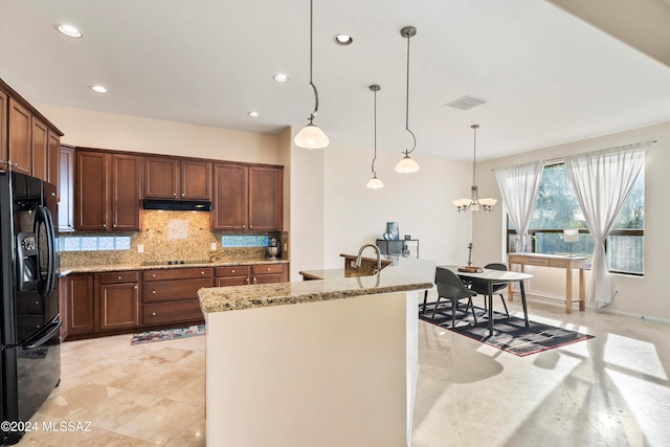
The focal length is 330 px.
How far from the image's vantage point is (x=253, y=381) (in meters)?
1.51

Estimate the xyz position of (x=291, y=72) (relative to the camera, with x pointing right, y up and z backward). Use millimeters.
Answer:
(-426, 1477, -3258)

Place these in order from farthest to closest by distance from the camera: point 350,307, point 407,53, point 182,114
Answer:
point 182,114 → point 407,53 → point 350,307

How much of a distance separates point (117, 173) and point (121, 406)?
3.01 m

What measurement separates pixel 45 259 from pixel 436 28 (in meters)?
3.51

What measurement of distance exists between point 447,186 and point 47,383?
7.04m

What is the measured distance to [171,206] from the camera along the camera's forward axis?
4.59 meters

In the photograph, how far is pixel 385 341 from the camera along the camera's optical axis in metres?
1.91

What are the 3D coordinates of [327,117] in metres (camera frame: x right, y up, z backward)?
(-0.11, 1.47, -4.61)

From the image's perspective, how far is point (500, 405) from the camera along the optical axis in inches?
103

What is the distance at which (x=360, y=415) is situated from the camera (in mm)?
1821

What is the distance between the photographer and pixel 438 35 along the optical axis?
2.59 metres

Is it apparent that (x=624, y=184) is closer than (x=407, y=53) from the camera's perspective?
No

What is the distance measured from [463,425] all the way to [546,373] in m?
1.37

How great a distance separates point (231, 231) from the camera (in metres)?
5.27

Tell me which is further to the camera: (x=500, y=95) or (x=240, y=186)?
(x=240, y=186)

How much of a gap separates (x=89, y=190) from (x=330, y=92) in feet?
10.8

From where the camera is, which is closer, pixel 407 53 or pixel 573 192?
pixel 407 53

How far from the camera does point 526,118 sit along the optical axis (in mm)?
4594

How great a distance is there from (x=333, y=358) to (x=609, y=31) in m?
2.96

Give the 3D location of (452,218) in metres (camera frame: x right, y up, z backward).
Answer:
(2.63, 0.12, -7.44)

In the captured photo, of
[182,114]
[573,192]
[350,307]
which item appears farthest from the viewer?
[573,192]

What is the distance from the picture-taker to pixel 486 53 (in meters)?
2.88
